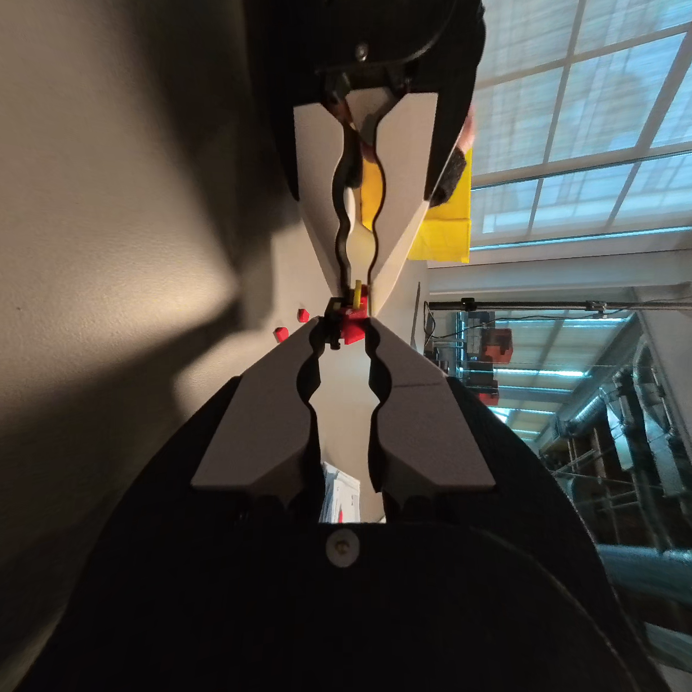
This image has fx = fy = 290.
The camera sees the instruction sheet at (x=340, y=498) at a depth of 9.0 in.
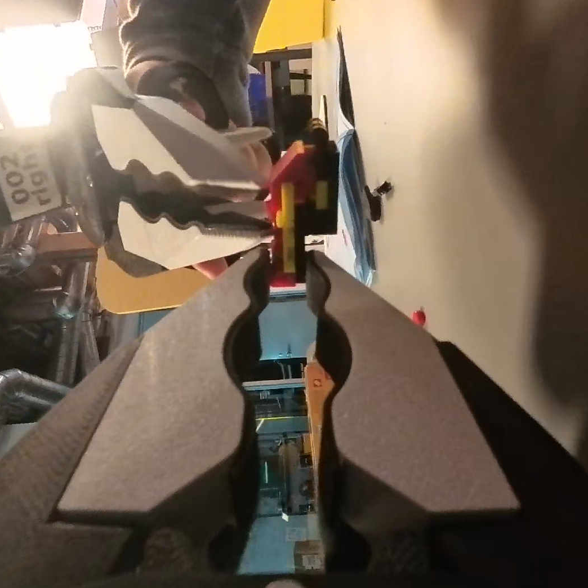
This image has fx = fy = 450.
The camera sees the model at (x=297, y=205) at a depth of 5.2 in.
